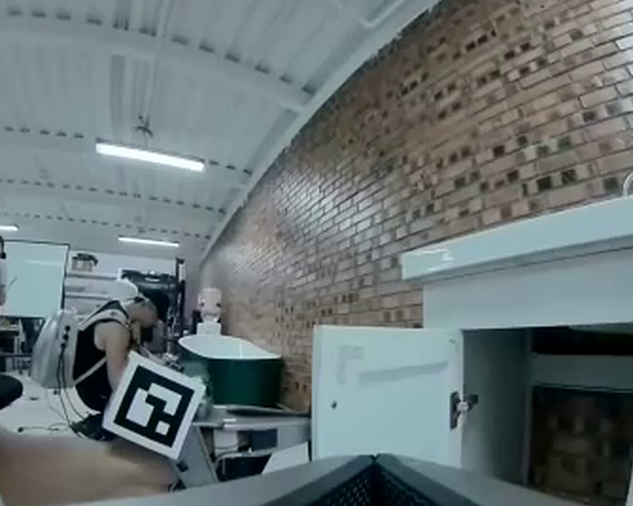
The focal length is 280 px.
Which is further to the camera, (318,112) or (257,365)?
(318,112)

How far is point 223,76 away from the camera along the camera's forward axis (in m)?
2.373

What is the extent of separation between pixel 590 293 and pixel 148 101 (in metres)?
3.587

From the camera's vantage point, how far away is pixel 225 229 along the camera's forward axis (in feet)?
15.169

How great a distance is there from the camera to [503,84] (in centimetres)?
87.3

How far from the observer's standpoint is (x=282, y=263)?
2.341 metres

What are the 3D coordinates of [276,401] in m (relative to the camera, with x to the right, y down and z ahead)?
(-0.342, 1.122, 2.027)

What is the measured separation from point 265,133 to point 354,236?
2224 mm

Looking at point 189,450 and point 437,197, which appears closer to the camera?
point 189,450

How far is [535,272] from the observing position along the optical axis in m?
0.321

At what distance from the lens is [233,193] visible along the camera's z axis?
14.640 ft

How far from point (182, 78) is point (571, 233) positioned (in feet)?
10.337

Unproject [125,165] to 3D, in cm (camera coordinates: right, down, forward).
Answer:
(-263.6, -128.3, 378.6)

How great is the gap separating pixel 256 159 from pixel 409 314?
312.5cm

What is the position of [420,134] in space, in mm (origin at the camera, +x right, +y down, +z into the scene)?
(440, -543, 1218)

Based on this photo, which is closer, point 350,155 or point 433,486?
point 433,486

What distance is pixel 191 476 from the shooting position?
194 millimetres

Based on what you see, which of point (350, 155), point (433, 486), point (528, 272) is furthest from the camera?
point (350, 155)

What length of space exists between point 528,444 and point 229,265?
3986 millimetres

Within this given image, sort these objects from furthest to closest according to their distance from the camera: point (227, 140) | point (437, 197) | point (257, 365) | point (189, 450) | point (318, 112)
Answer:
1. point (227, 140)
2. point (318, 112)
3. point (257, 365)
4. point (437, 197)
5. point (189, 450)

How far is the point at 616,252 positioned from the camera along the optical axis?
0.762 feet

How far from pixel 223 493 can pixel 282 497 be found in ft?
0.059

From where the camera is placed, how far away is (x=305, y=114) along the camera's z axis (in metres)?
2.519
